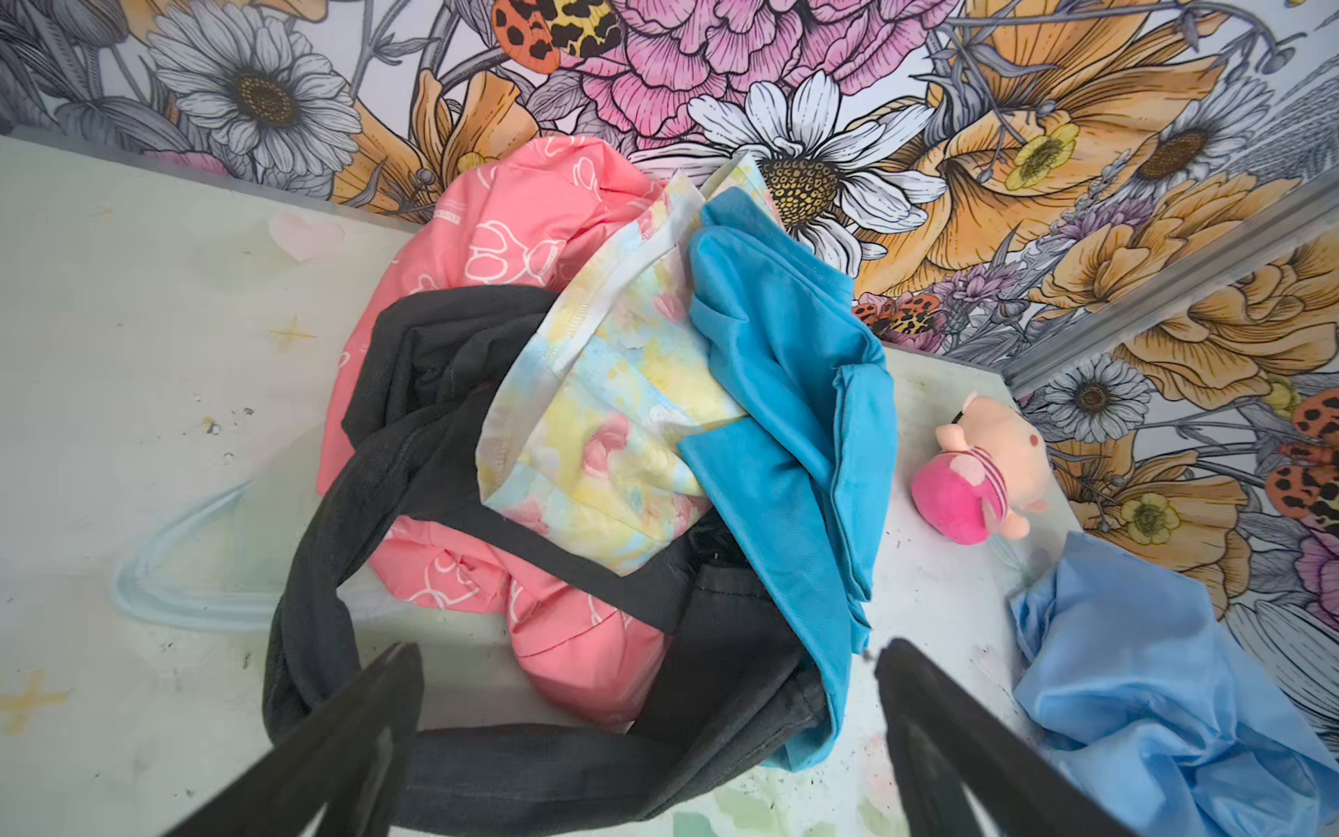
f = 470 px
Between the cloth at (792, 472) and the yellow cross at (290, 333), the distance is 14.6 inches.
Side to side, the width of the pink plush toy at (987, 478) is about 5.0 inches.
